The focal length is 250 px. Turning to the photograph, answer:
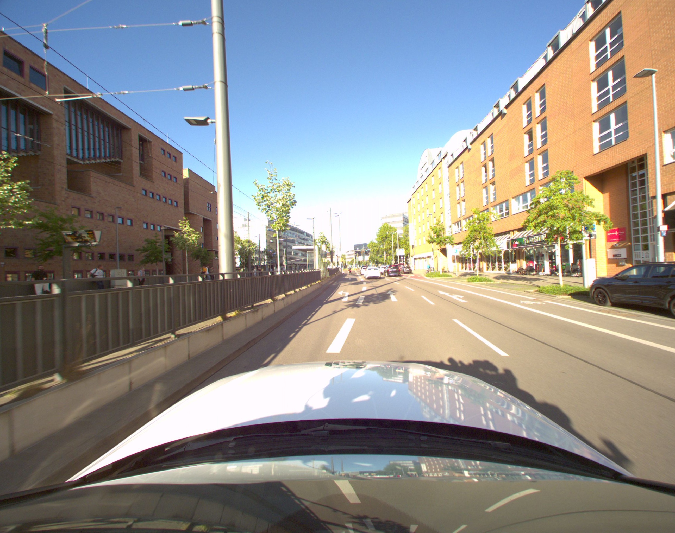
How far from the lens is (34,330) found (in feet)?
7.33

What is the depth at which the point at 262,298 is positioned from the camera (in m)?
7.37

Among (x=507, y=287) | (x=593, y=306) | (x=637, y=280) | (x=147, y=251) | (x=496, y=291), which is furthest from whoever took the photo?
(x=147, y=251)

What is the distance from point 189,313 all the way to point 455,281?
23195 millimetres

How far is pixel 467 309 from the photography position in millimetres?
8936

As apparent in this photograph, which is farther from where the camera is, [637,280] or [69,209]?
[69,209]

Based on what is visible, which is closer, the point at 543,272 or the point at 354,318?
the point at 354,318

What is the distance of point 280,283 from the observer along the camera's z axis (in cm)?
905

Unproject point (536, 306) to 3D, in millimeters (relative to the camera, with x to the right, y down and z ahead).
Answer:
(7137, 1515, 9303)

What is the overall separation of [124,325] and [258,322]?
145 inches

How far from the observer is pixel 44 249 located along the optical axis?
20551mm

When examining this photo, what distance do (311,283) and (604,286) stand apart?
41.6 feet

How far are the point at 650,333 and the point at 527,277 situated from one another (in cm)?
1866

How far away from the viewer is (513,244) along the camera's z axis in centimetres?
2567

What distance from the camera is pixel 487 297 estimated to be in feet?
40.1

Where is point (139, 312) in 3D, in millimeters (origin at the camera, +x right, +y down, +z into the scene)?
(-2677, 626, 3345)

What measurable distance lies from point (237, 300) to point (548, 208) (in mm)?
15115

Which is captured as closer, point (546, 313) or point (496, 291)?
point (546, 313)

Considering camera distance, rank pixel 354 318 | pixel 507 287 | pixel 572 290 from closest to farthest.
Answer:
pixel 354 318 → pixel 572 290 → pixel 507 287

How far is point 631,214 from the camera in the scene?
16513mm

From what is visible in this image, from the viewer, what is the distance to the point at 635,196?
16278mm

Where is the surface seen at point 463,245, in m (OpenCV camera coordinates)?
(11.10, -1.75, 23.02)

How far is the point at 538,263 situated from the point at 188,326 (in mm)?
29196
